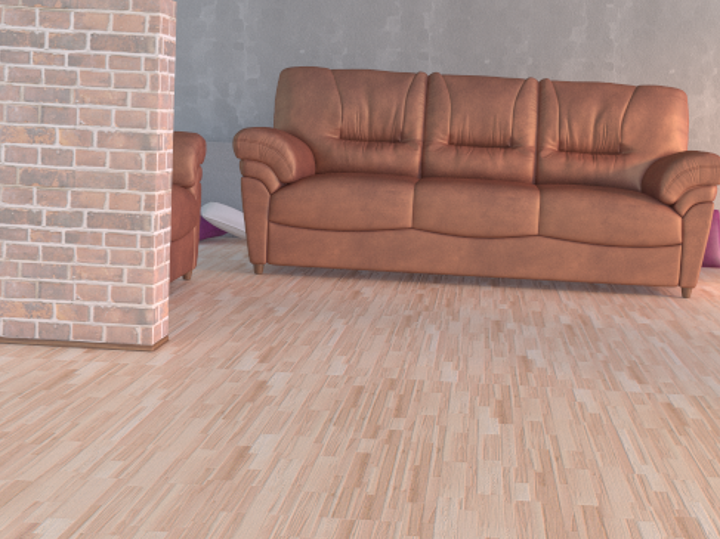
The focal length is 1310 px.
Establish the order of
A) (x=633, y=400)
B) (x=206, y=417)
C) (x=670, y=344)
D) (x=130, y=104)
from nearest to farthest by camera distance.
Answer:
(x=206, y=417), (x=633, y=400), (x=130, y=104), (x=670, y=344)

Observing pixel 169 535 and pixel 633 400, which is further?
pixel 633 400

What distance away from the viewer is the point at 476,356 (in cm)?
415

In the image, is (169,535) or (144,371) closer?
(169,535)

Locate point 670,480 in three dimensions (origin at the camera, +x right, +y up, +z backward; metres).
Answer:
(0.67, -0.46, -2.79)

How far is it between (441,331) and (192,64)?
350 centimetres

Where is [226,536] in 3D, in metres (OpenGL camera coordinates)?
(-0.23, -0.47, -2.33)

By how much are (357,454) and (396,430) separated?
0.25m

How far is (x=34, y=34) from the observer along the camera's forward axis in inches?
155

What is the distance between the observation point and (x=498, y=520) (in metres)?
2.47

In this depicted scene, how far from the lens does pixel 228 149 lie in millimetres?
7438

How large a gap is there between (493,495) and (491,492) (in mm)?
20

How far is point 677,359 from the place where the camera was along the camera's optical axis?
4242mm

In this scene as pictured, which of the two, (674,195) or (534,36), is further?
(534,36)

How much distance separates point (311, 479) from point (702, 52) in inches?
208

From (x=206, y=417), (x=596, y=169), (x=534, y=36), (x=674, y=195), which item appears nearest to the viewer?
(x=206, y=417)

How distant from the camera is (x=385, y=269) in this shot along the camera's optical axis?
19.2 feet

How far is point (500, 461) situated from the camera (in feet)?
9.50

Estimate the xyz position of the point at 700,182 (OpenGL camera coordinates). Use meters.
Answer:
(1.49, 0.38, -5.67)

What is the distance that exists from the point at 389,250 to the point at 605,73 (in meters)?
2.23

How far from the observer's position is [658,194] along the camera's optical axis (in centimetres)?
572

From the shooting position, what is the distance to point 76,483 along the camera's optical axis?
2626 mm

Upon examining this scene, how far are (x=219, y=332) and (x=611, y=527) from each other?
7.13ft
